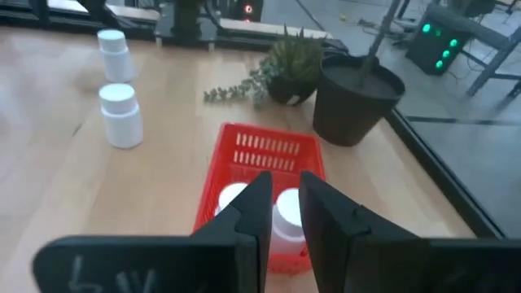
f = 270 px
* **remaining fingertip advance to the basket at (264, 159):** 20.6 centimetres.
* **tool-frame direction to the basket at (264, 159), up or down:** Down.
